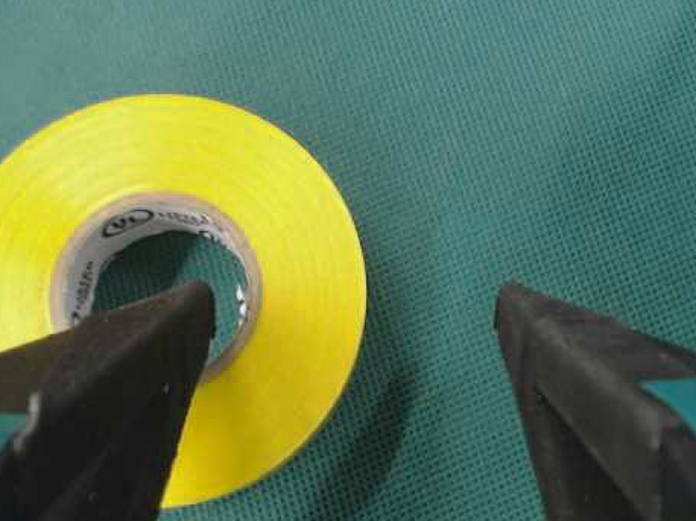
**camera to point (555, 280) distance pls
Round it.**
20 centimeters

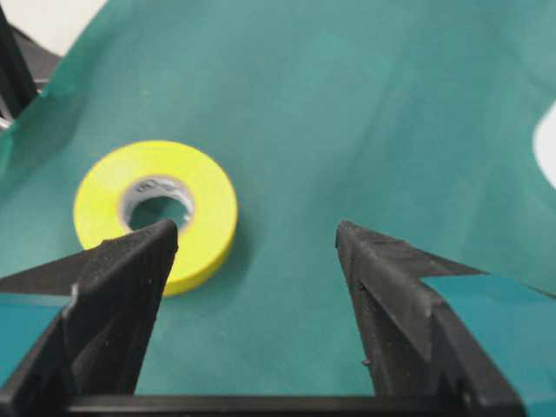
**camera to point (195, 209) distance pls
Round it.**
27 centimeters

